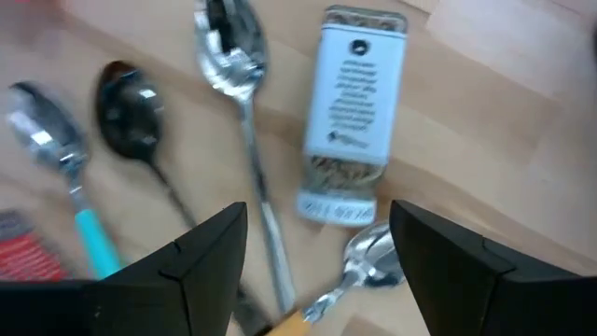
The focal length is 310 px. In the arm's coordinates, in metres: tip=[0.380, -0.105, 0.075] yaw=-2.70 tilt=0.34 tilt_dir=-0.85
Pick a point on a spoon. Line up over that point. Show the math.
Spoon: pixel (42, 124)
Where the gripper would land: (327, 200)
Gap right in the image ~ -0.171 m
Gap up in the image ~ 0.041 m
Image right, in the arm's axes = (cos(yaw), sin(yaw)) = (cos(-2.70), sin(-2.70)) = (-0.904, -0.427)
Image up, in the arm's axes = (-sin(yaw), cos(yaw)) = (0.427, -0.904)
Move = gap right * image right + gap up * image up = -0.171 * (-0.904, -0.427) + 0.041 * (0.427, -0.904) = (0.172, 0.036) m
New position = tip + move = (0.380, -0.105) + (0.172, 0.036) = (0.552, -0.069) m
Length of the move = sqrt(0.172**2 + 0.036**2) = 0.176 m
Lined up before the move (within 0.02 m)? 0.176 >= 0.02, so no
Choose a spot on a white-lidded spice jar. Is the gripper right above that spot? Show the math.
White-lidded spice jar: pixel (364, 33)
Where the gripper would land: (327, 200)
Gap right in the image ~ 0.017 m
Gap up in the image ~ 0.080 m
Image right, in the arm's axes = (cos(yaw), sin(yaw)) = (cos(-2.70), sin(-2.70)) = (-0.904, -0.427)
Image up, in the arm's axes = (-sin(yaw), cos(yaw)) = (0.427, -0.904)
Move = gap right * image right + gap up * image up = 0.017 * (-0.904, -0.427) + 0.080 * (0.427, -0.904) = (0.019, -0.080) m
New position = tip + move = (0.380, -0.105) + (0.019, -0.080) = (0.399, -0.185) m
Length of the move = sqrt(0.019**2 + (-0.080)**2) = 0.082 m
Lined up (within 0.02 m)? 0.082 >= 0.02, so no
